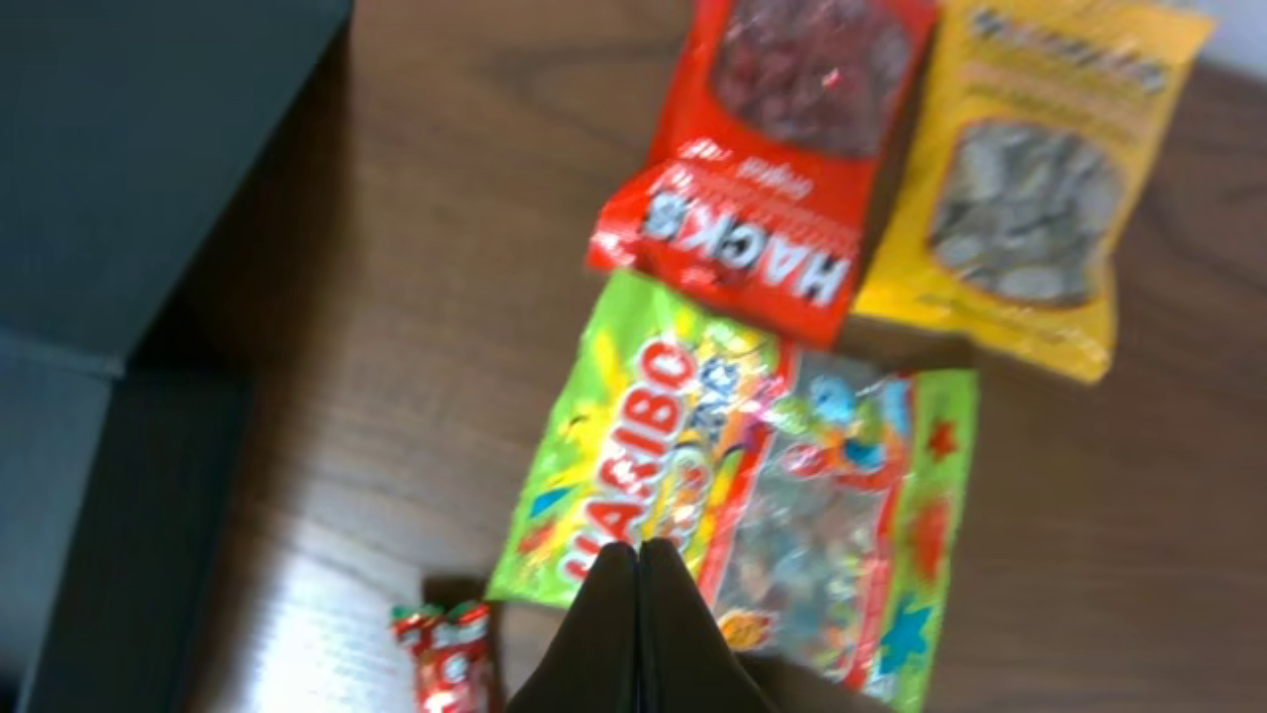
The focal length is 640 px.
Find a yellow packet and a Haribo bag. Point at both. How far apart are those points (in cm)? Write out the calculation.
Yellow packet: at (1058, 72), depth ≈ 27.3 cm
Haribo bag: at (737, 444), depth ≈ 26.2 cm
Offset across the image ≈ 21.1 cm
Depth offset = 27.3 - 26.2 = 1.1 cm
Total distance = √(offset across the image² + depth offset²) = √(21.1² + 1.1²) = 21.1 cm
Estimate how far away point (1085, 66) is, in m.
0.28
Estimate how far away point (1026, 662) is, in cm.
29.0
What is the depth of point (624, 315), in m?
0.27
